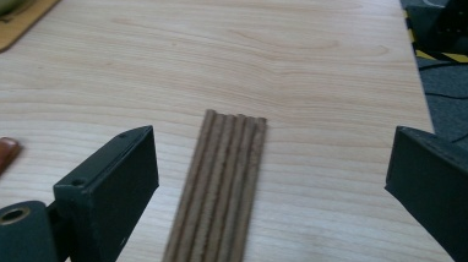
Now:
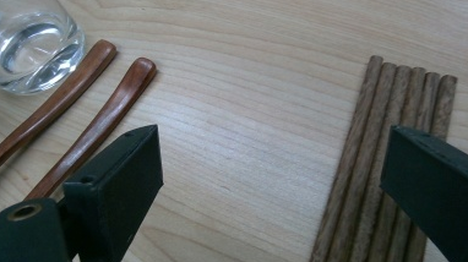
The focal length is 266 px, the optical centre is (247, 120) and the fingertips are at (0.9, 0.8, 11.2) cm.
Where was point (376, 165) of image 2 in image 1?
[207, 197]
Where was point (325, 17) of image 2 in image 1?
[175, 83]
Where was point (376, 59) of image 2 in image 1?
[210, 111]
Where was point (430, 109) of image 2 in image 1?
[247, 145]
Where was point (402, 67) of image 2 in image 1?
[228, 116]
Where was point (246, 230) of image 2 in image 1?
out of view
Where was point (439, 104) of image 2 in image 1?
[253, 140]
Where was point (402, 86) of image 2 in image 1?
[227, 130]
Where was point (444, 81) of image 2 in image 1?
[257, 122]
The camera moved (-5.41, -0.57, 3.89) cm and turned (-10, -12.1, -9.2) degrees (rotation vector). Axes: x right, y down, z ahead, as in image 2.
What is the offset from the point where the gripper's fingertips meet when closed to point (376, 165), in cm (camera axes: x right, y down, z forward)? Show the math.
In image 1: (207, 197)
Lens distortion: small
Without the rotation = (207, 197) rotated by (10, 12.1, 9.2) degrees = (256, 145)
Shift in x = 256 − 376 = -120 px
Pixels from centre = 256 − 247 = 9 px
Depth = (focal length × move right − pixels from centre × move ahead) / shift = (266 × (-5.41) − 9 × 3.89) / (-120) = (-1439.06 − 35.01) / (-120) = -1474.07 / (-120) = 12.3 cm
Right of the camera = (x − centre x) × depth / focal length = (376 − 247) × 12.3 / 266 = 6.0 cm
Down from the camera = (y − centre y) × depth / focal length = (165 − 120) × 12.3 / 266 = 2.1 cm
From the fingertips = (right, down, depth) − fingertips = (6.0, 2.1, 12.3) − (0.9, 0.8, 11.2) = (5.1, 1.3, 1.1) cm
Is that point where the fingertips would close? no
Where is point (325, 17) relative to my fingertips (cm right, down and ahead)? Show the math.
In image 1: (175, 83)
Lens distortion: small
Without the rotation = (175, 83) rotated by (10, 12.1, 9.2) degrees = (242, 29)
Shift in x = 242 − 325 = -83 px
Pixels from centre = 242 − 247 = -5 px
Depth = (focal length × move right − pixels from centre × move ahead) / shift = (266 × (-5.41) − (-5) × 3.89) / (-83) = (-1439.06 − (-19.45)) / (-83) = -1419.61 / (-83) = 17.1 cm
Right of the camera = (x − centre x) × depth / focal length = (325 − 247) × 17.1 / 266 = 5.0 cm
Down from the camera = (y − centre y) × depth / focal length = (17 − 120) × 17.1 / 266 = -6.6 cm
From the fingertips = (right, down, depth) − fingertips = (5.0, -6.6, 17.1) − (0.9, 0.8, 11.2) = (4.1, -7.4, 5.9) cm
Is that point where the fingertips would close? no
